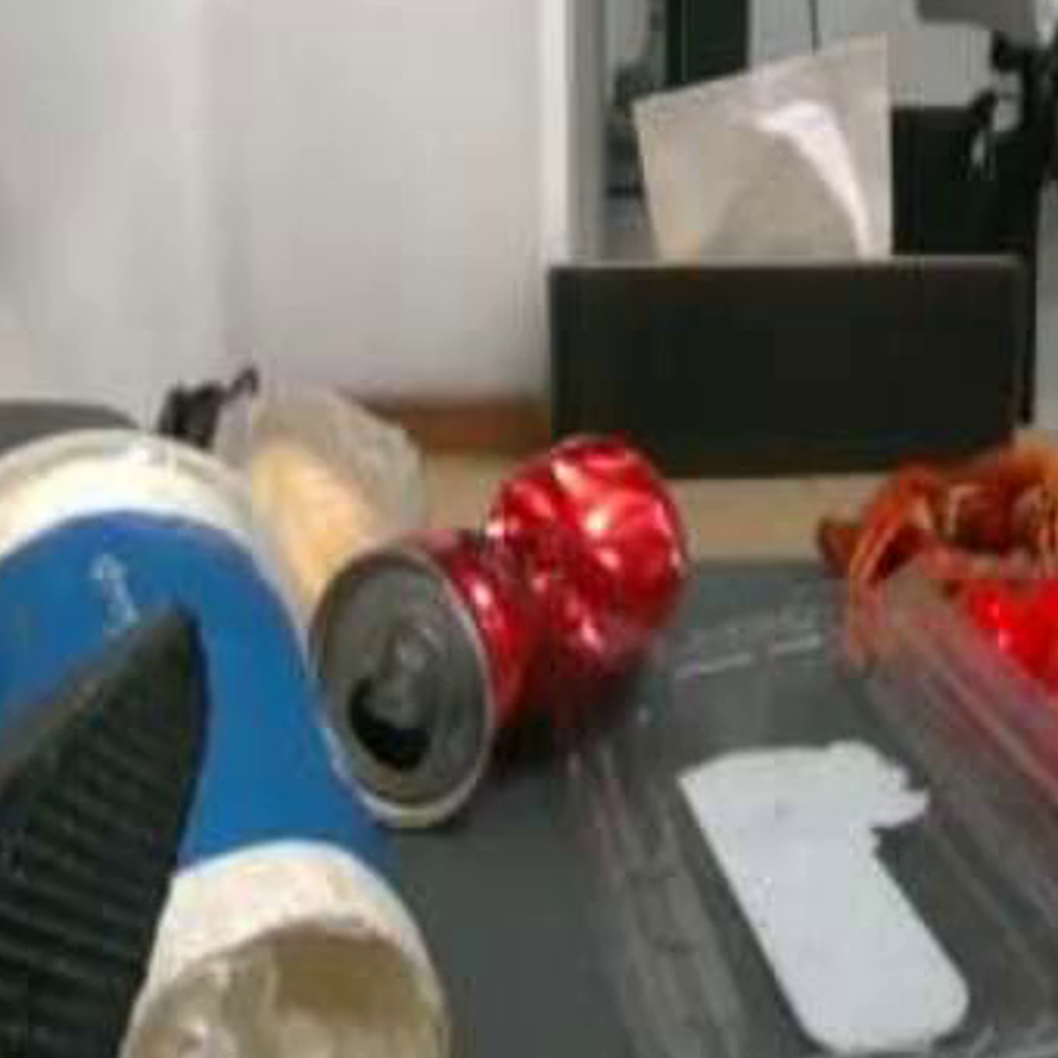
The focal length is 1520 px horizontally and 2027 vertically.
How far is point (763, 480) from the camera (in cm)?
72.6
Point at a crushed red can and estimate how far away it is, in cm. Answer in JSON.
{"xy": [455, 636], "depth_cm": 36.8}
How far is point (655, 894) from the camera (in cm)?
34.2
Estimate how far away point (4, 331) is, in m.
0.825
